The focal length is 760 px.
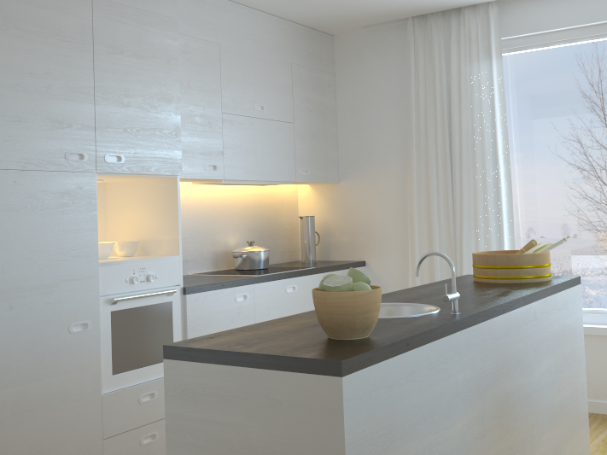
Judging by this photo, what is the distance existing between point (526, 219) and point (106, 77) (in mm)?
2986

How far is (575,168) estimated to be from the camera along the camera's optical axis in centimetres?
496

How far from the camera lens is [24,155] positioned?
3218mm

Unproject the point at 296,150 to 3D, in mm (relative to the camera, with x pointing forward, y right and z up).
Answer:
(5351, -49, 547)

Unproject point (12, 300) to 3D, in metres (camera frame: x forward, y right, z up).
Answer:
(3.17, -1.22, -0.31)

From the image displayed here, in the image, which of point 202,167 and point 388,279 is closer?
point 202,167

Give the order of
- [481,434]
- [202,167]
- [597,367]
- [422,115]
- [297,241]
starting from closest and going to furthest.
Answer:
[481,434] < [202,167] < [597,367] < [422,115] < [297,241]

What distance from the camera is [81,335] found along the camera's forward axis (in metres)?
3.47

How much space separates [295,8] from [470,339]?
122 inches

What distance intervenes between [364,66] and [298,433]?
13.6 feet

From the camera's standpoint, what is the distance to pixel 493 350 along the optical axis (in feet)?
9.15

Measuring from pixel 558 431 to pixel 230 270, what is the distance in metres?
2.47

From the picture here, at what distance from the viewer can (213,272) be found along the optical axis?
16.4ft

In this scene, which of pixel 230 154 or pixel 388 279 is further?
pixel 388 279

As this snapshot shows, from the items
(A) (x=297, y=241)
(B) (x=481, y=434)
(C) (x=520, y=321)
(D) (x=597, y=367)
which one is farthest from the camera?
(A) (x=297, y=241)

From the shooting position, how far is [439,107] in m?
5.29

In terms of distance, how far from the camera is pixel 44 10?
10.9ft

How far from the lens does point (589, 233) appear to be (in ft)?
16.2

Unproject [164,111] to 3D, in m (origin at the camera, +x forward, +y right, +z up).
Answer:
(3.94, -0.73, 0.61)

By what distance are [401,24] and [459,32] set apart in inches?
18.9

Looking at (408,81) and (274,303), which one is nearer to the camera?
(274,303)

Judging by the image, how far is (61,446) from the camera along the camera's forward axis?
337cm

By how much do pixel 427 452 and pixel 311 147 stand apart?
3.48 m
